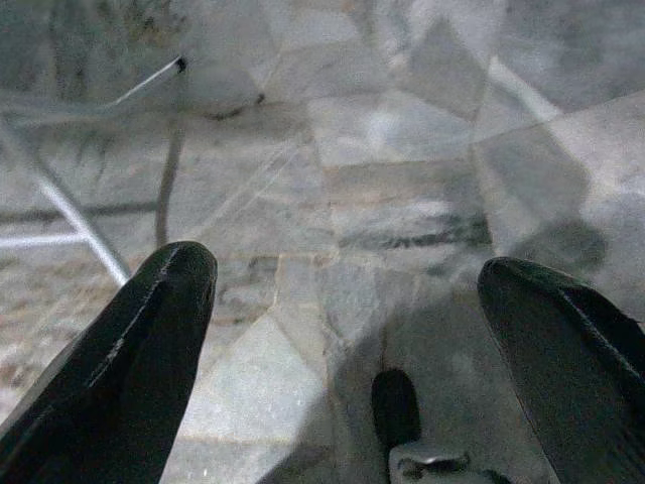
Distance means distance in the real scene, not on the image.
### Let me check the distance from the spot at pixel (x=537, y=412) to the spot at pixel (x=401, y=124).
~74 cm

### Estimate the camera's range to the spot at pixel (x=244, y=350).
~69 cm

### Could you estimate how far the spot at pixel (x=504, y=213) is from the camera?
~71 cm

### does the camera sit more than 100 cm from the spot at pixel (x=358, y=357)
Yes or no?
no

